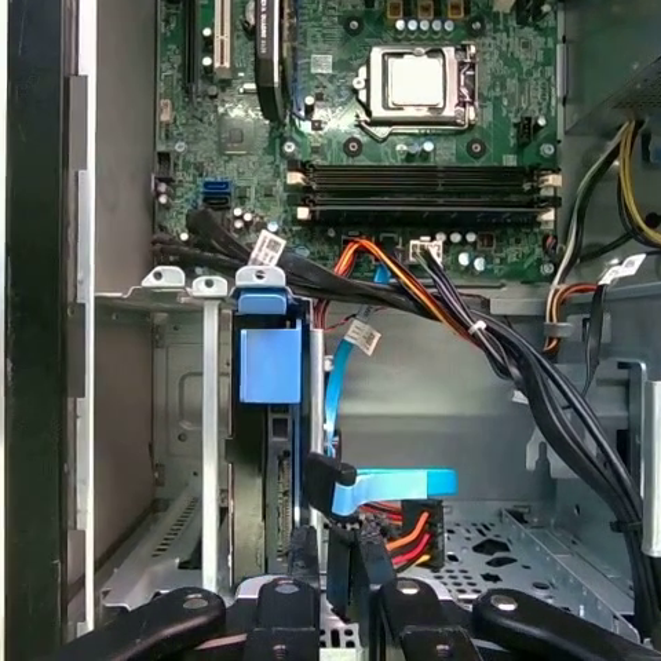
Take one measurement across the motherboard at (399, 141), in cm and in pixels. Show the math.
Physical size ≈ 24.5 cm
Edge pixels: (156, 141), (557, 141)
Apparent size = 557 - 156 = 401 px
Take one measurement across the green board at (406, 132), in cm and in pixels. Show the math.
Physical size ≈ 24.2 cm
Edge pixels: (157, 132), (554, 132)
Apparent size = 554 - 157 = 397 px
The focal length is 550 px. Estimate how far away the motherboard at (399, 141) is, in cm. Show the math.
Depth = focal length × physical size / apparent size = 550 × 24.5 / 401 = 33.6 cm
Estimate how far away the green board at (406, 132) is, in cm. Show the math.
Depth = focal length × physical size / apparent size = 550 × 24.2 / 397 = 33.5 cm
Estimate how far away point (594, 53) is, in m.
0.305
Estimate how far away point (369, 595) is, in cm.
11.3
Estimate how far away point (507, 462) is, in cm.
34.9
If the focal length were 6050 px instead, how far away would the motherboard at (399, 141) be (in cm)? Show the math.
Depth = focal length × physical size / apparent size = 6050 × 24.5 / 401 = 369.6 cm
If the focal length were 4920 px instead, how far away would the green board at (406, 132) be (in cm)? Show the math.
Depth = focal length × physical size / apparent size = 4920 × 24.2 / 397 = 299.9 cm
